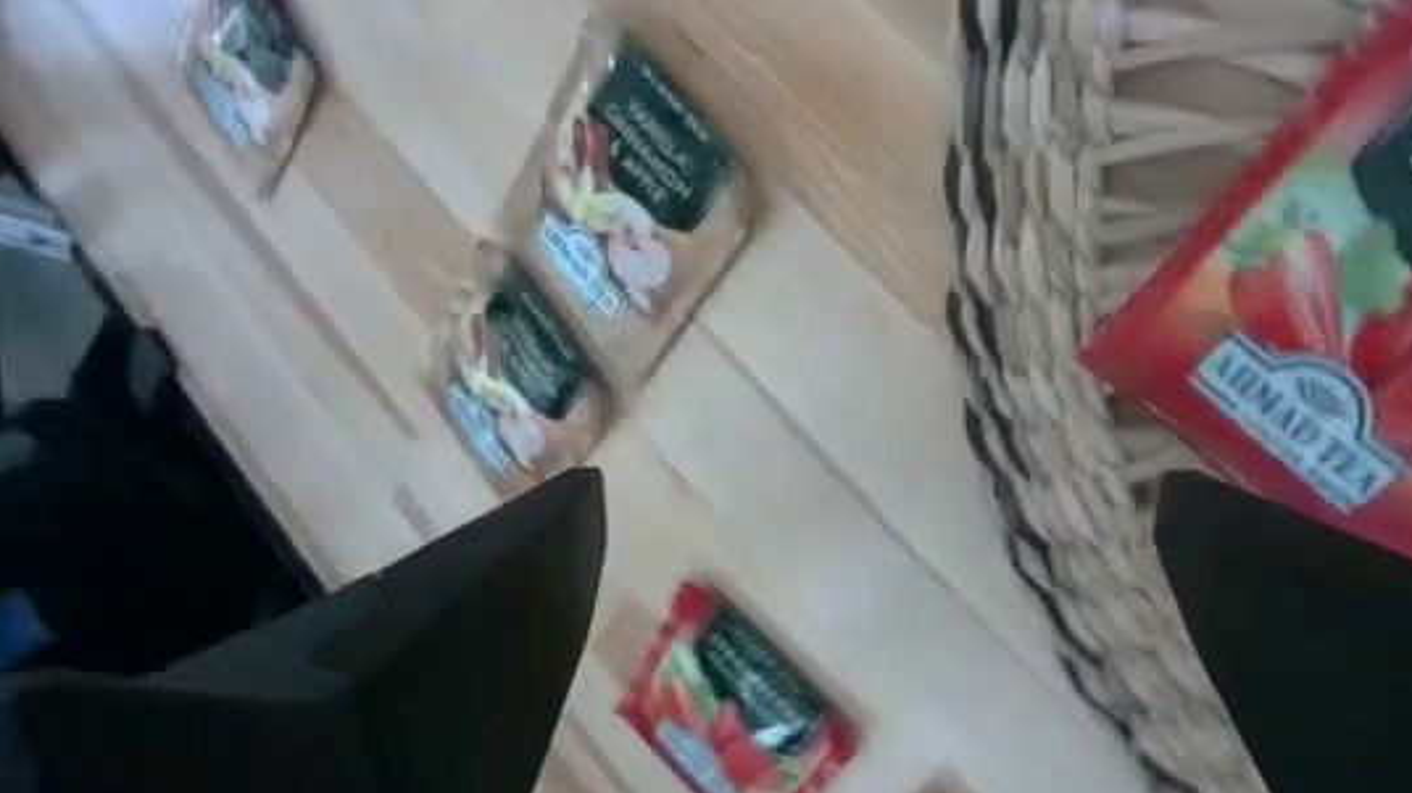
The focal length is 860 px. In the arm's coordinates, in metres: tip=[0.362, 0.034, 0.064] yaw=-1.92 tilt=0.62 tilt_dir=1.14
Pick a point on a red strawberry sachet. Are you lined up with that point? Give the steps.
Red strawberry sachet: pixel (1373, 335)
Going straight down, the gripper lands at: (1067, 357)
Gap right in the picture ≈ 0.047 m
Gap up in the picture ≈ 0.014 m
Picture right, in the arm's axes = (cos(yaw), sin(yaw)) = (cos(-1.92), sin(-1.92)) = (-0.342, -0.940)
Picture up, in the arm's axes = (-sin(yaw), cos(yaw)) = (0.940, -0.342)
Move = gap right * picture right + gap up * picture up = 0.047 * (-0.342, -0.940) + 0.014 * (0.940, -0.342) = (-0.003, -0.049) m
Target = tip + move = (0.362, 0.034) + (-0.003, -0.049) = (0.359, -0.015) m
Distance to move = sqrt((-0.003)^2 + (-0.049)^2) = 0.049 m
Lined up (within 0.02 m)? 0.049 >= 0.02, so no
